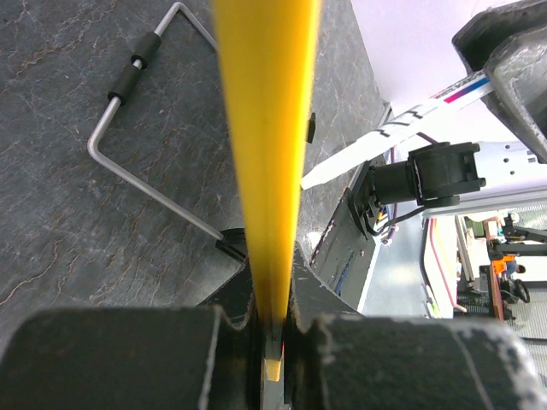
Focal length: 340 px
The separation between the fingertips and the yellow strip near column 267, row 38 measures 0.120 m.
